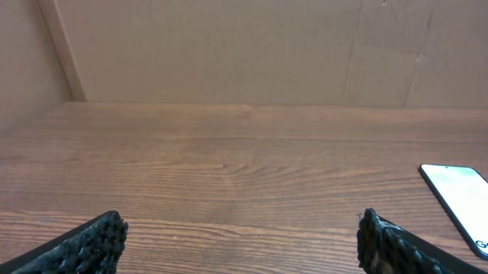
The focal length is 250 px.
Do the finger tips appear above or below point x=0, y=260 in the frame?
above
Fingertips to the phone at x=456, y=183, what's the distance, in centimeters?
38.8
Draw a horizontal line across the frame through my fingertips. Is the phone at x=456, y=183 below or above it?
above
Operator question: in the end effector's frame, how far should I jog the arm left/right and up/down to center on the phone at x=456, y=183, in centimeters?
right by 29.6; down by 13.6
